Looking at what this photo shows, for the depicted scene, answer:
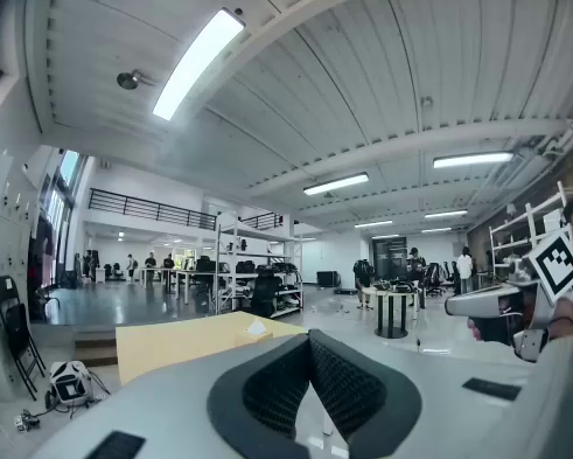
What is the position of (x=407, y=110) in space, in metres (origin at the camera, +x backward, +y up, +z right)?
(-1.521, 1.371, 1.298)

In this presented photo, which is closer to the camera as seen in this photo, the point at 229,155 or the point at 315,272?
the point at 229,155

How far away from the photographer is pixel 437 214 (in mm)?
4068

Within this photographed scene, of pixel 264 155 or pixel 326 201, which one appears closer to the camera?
pixel 264 155

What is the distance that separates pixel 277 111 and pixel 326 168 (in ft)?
3.82

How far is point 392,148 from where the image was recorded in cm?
202.1

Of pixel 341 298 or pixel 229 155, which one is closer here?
pixel 229 155

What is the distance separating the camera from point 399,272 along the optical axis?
5474 millimetres

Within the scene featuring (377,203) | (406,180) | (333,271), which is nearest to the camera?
(406,180)

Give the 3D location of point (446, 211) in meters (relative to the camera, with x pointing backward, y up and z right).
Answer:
(-3.907, 0.623, 4.533)

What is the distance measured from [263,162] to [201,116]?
1.21 metres

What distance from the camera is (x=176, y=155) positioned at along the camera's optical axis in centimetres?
249.7

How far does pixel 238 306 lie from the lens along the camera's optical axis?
106.30 inches

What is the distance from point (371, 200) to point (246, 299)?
11.647 ft

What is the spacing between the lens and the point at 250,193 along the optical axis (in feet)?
12.21

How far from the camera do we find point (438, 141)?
167.3 centimetres

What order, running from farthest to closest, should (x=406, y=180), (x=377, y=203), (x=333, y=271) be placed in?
(x=333, y=271), (x=377, y=203), (x=406, y=180)

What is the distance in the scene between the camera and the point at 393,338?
80.27 inches

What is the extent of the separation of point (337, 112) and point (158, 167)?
261.9 centimetres

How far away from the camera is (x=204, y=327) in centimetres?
102.6

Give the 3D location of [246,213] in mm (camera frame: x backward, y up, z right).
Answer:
(-7173, 677, -1618)

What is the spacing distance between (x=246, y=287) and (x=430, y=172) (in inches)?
157.10

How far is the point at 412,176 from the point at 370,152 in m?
1.44
